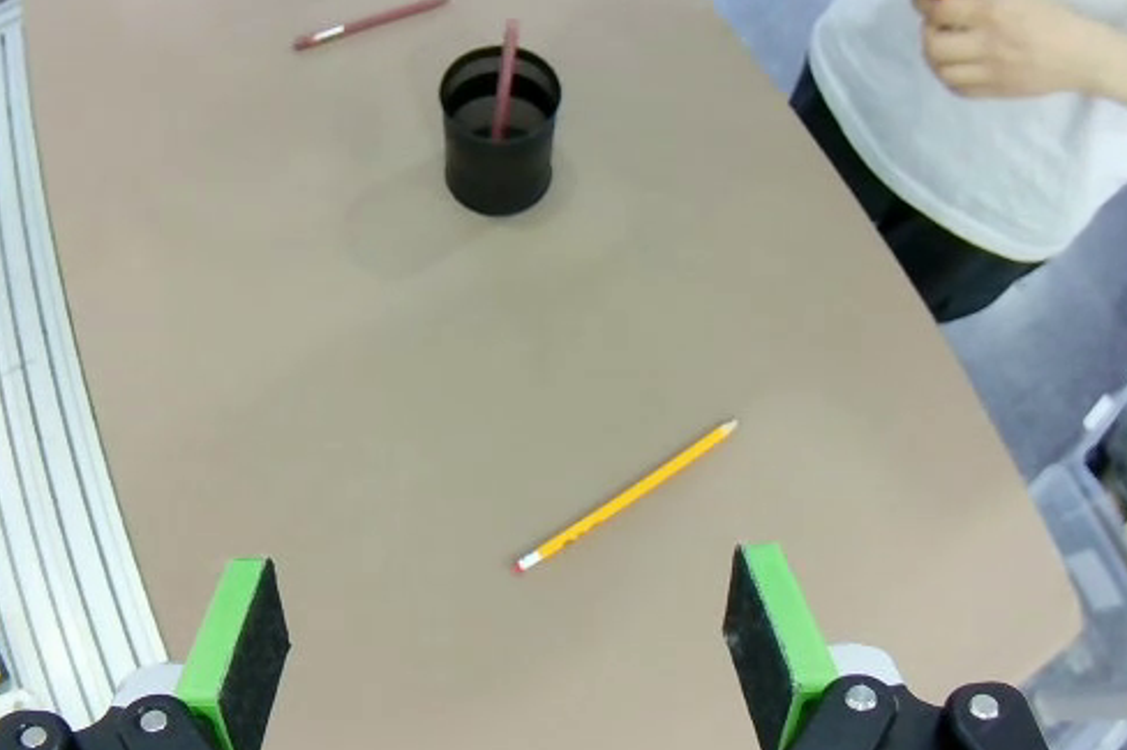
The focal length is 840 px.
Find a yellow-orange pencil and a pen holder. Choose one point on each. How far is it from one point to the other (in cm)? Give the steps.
Yellow-orange pencil: at (719, 435), depth ≈ 55.4 cm
Pen holder: at (495, 176), depth ≈ 57.7 cm
Difference across the image ≈ 23.3 cm
Depth difference = 57.7 - 55.4 = 2.3 cm
Straight-line distance = sqrt(difference across the image^2 + depth difference^2) = sqrt(23.3^2 + 2.3^2) = 23.4 cm
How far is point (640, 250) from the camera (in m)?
0.612
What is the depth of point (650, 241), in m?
0.615
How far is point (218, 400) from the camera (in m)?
0.569
